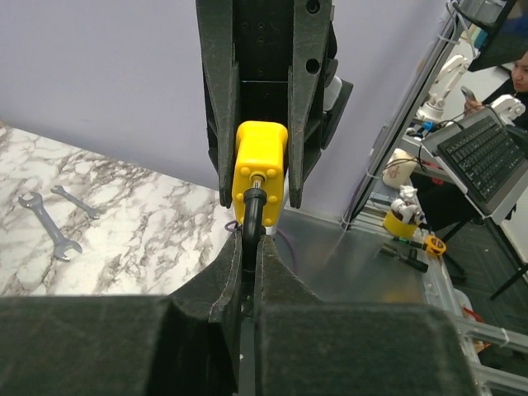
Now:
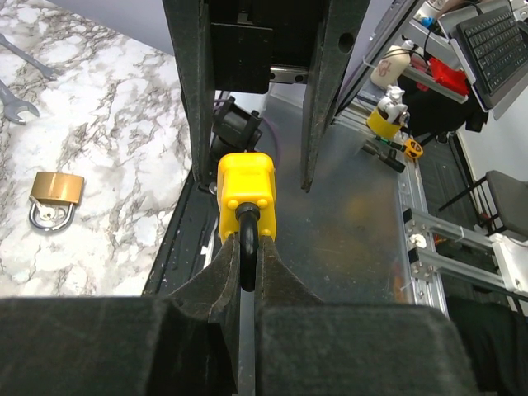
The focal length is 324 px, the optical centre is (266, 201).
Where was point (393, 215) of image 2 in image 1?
hidden
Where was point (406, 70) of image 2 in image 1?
[416, 169]
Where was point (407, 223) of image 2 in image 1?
hidden
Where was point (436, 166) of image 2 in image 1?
[477, 250]
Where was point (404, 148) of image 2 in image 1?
[425, 246]
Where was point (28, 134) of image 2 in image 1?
[71, 270]
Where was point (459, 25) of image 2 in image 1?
[440, 146]
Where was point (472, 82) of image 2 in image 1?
[464, 192]
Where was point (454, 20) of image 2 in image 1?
[437, 139]
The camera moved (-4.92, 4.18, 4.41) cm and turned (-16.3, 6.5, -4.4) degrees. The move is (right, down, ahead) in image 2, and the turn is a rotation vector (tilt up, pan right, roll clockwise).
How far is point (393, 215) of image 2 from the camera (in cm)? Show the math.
Match in image 1: hidden, so can't triangulate
Estimated depth ≈ 78.5 cm
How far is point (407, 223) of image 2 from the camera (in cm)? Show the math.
Match in image 1: hidden, so can't triangulate
Estimated depth ≈ 77.7 cm
